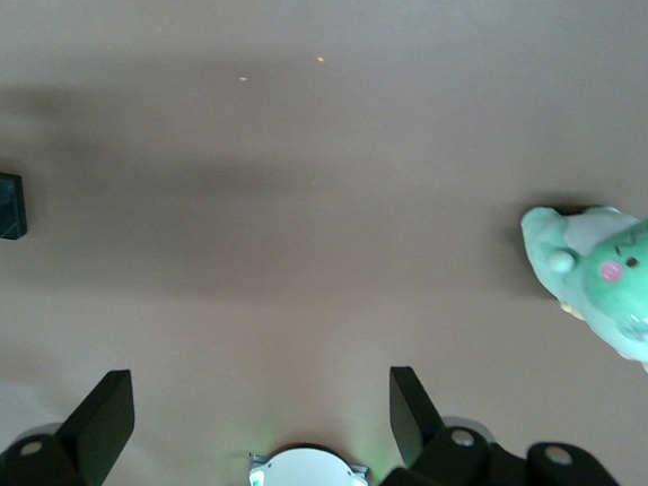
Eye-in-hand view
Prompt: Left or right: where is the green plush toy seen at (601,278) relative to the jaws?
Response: right

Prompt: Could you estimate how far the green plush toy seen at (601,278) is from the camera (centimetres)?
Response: ~37.0 cm

